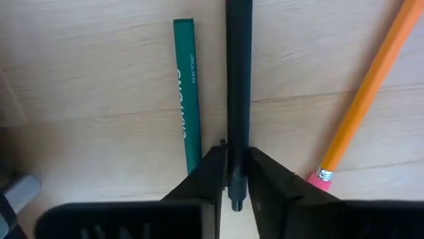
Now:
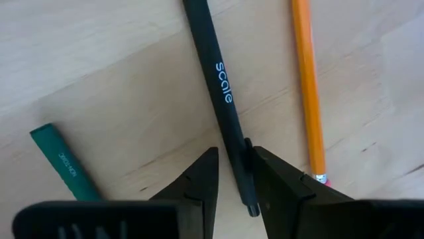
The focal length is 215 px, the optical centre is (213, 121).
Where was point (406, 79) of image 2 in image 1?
out of view
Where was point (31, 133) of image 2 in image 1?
[174, 21]
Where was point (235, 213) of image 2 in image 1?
hidden
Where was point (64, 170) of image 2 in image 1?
[185, 72]
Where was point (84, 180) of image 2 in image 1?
[195, 90]
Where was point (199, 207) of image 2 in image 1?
on the gripper
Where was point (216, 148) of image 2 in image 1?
on the gripper
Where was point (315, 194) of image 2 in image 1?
on the gripper
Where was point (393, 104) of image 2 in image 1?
out of view
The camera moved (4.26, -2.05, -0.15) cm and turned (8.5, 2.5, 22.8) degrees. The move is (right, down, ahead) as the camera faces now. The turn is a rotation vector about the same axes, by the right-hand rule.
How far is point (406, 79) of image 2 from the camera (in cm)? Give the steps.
Match in image 1: out of view, so can't triangulate
Depth ~ 12.5 cm
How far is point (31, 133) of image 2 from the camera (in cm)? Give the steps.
Match in image 1: (174, 21)
Lens distortion: small
Corrected for the turn = (174, 21) rotated by (-8.5, -2.5, -22.8) degrees = (138, 79)
Shift in x = 138 - 31 = 107 px
Pixels from centre = 138 - 213 = -75 px
Depth = (focal length * move right - pixels from centre * move ahead) / shift = (215 * 4.26 - (-75) * (-0.15)) / 107 = (915.9 - 11.25) / 107 = 904.65 / 107 = 8.5 cm
